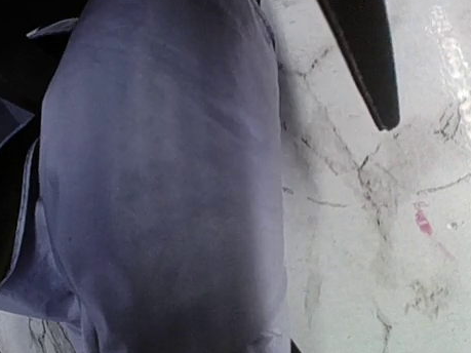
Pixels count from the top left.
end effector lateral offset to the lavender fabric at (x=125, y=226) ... 13 millimetres left
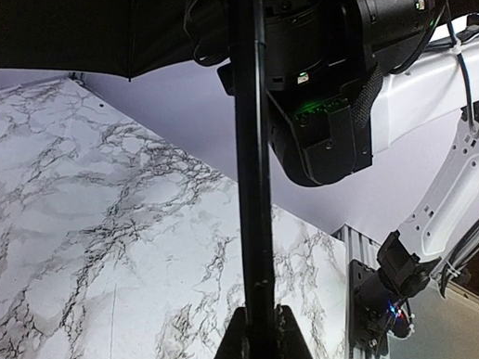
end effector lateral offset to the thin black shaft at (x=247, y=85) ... 4 millimetres left
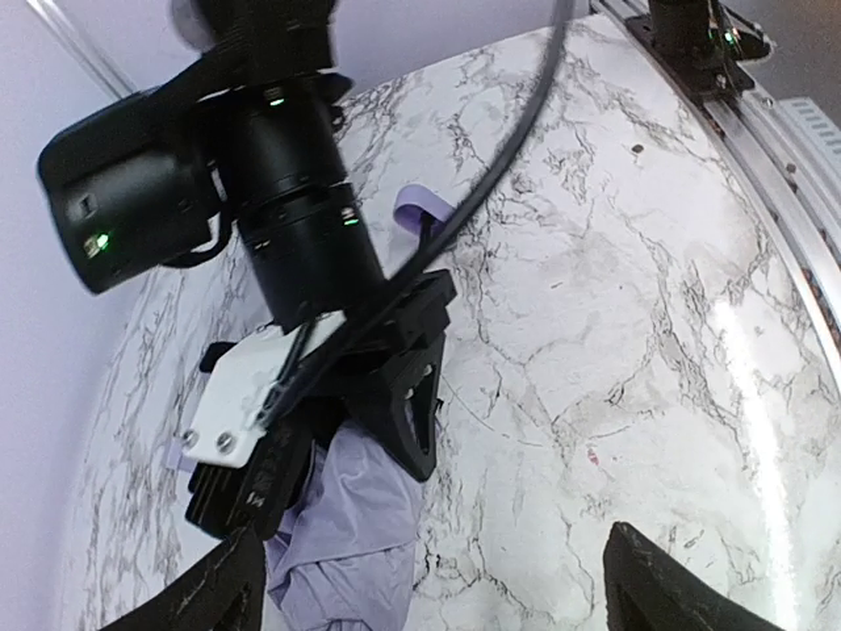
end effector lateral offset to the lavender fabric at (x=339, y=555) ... 39 millimetres left
